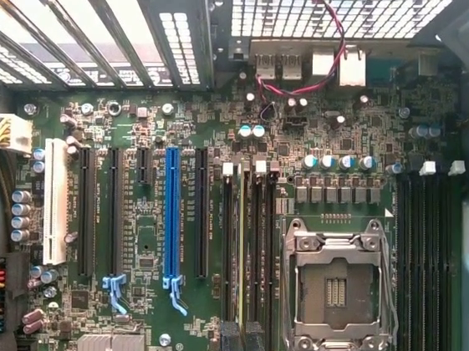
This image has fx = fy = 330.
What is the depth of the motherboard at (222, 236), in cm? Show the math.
Actual size ~ 31.8 cm
Edge pixels: (16, 245), (457, 227)
Apparent size = sqrt((457 - 16)**2 + (245 - 227)**2) = 441 px
Distance from the camera = focal length * actual size / apparent size = 330 * 31.8 / 441 = 23.8 cm
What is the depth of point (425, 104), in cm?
23.8
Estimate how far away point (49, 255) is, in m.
0.223
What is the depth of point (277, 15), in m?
0.179
